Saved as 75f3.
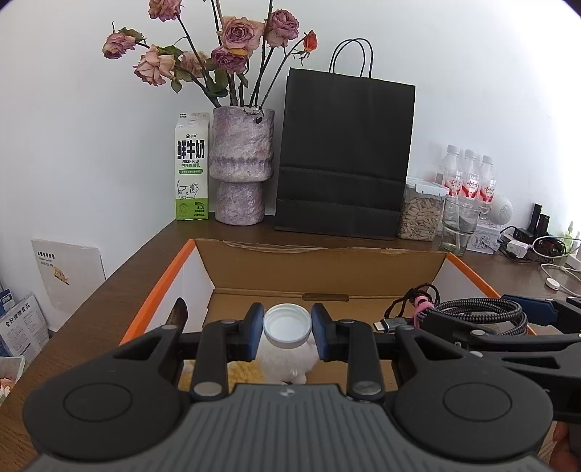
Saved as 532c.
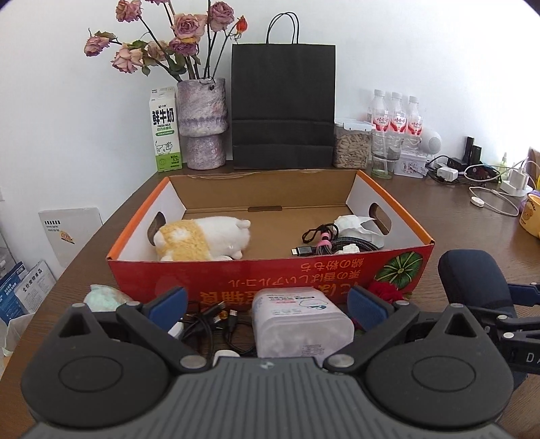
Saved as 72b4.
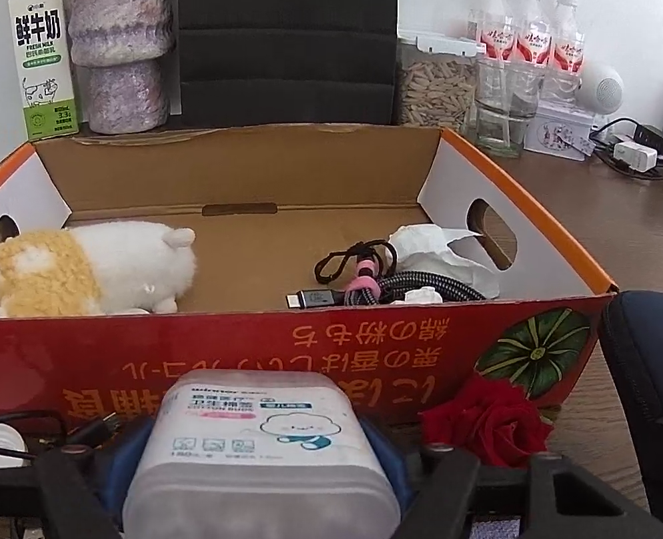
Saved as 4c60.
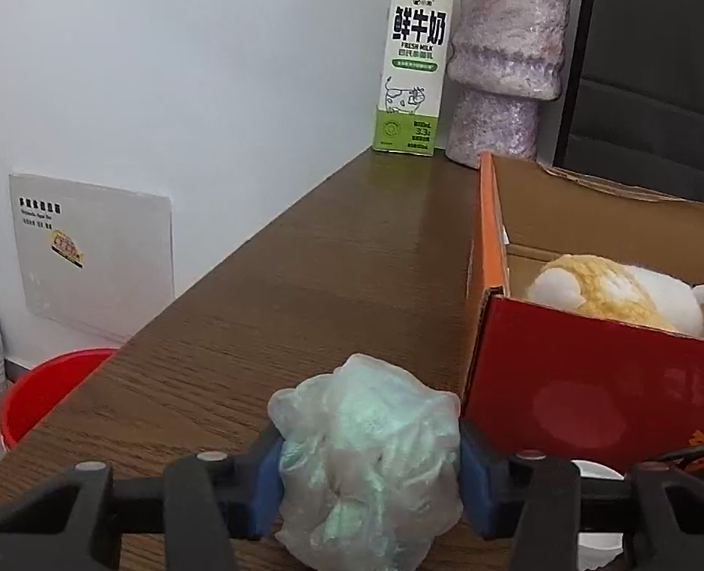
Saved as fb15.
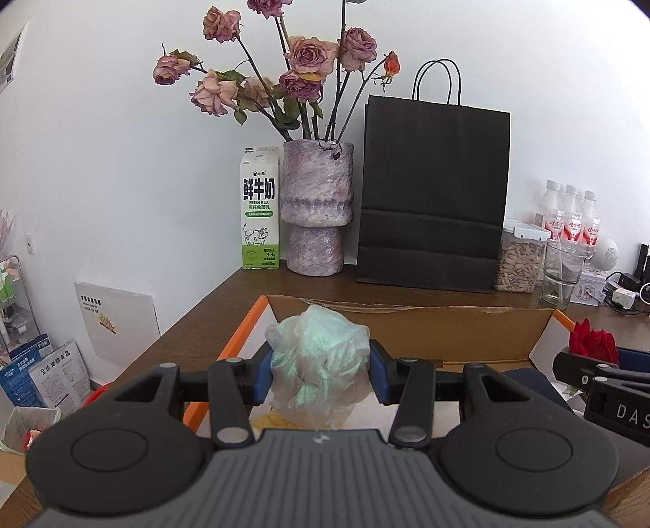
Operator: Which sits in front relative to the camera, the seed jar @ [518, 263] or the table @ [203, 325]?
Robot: The table.
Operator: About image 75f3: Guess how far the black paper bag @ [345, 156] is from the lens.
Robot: 509 mm.
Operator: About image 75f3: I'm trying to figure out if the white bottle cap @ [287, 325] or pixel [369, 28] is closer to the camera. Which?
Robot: The white bottle cap @ [287, 325].
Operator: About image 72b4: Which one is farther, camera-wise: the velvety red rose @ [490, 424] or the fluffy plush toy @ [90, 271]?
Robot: The fluffy plush toy.
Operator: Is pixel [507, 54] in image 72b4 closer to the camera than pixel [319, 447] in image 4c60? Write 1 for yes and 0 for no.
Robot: 0
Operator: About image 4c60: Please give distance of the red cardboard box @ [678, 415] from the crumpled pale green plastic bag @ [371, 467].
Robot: 124 mm.
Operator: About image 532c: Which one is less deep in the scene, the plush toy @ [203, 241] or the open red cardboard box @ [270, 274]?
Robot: The open red cardboard box.
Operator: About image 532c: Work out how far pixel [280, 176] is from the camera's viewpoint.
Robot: 419 mm.
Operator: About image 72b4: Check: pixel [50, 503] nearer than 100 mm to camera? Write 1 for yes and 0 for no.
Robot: 1
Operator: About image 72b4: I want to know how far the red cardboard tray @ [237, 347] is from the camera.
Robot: 177 mm.
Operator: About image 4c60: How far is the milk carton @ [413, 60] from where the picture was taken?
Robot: 618 mm.
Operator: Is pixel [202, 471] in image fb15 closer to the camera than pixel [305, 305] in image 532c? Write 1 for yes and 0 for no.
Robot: 1
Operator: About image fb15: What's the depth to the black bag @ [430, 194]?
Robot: 486 mm.
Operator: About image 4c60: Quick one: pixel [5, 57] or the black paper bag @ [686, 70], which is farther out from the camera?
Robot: Pixel [5, 57].
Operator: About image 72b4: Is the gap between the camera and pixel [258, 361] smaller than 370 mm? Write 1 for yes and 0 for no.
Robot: 1
